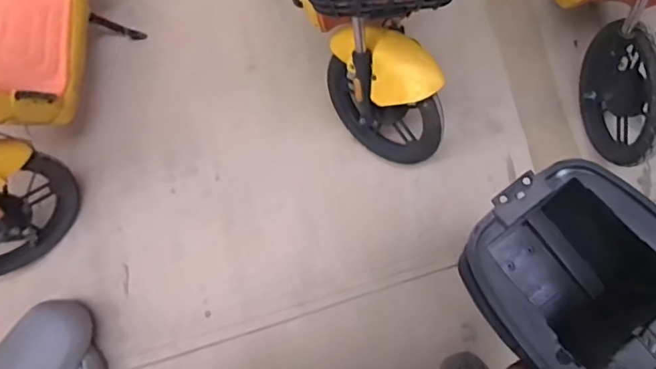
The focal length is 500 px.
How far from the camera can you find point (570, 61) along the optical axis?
140.3 cm

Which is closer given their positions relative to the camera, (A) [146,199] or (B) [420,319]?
(B) [420,319]

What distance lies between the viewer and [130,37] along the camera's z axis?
192.0cm

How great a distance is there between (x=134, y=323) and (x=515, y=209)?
1244 mm

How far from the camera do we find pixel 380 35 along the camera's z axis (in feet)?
3.851

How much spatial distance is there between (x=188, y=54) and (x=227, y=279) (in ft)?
2.698

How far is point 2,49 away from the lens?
161.7 cm

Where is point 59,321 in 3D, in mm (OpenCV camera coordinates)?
(-661, 339, 1432)

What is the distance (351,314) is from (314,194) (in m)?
0.370

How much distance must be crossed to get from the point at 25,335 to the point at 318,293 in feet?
2.327

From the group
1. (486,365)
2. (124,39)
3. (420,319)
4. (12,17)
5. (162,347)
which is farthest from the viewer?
(124,39)

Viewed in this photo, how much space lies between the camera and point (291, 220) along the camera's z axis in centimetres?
155.6

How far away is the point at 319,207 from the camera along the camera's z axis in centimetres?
153.9

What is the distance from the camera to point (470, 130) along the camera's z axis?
144.8 cm

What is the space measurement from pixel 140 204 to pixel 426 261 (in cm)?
94.2

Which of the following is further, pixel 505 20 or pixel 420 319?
pixel 505 20

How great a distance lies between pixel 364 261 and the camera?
1441 millimetres

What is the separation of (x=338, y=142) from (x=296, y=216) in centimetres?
26.9

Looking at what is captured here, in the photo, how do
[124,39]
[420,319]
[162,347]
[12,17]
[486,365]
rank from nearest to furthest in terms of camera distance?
[486,365] < [420,319] < [162,347] < [12,17] < [124,39]

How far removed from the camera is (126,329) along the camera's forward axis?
1.539m

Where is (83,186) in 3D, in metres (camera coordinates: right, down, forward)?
(-0.774, -0.001, 1.788)

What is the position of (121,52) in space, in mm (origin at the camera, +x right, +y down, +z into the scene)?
(-729, -483, 1913)
